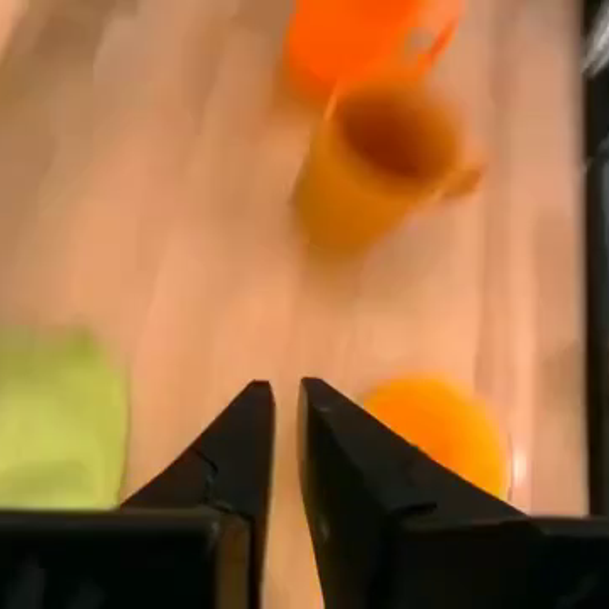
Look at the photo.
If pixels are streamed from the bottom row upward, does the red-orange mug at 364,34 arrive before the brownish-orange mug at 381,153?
No
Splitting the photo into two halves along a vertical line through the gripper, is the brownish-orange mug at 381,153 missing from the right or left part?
Left
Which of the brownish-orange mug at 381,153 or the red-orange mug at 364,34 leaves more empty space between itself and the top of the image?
The brownish-orange mug
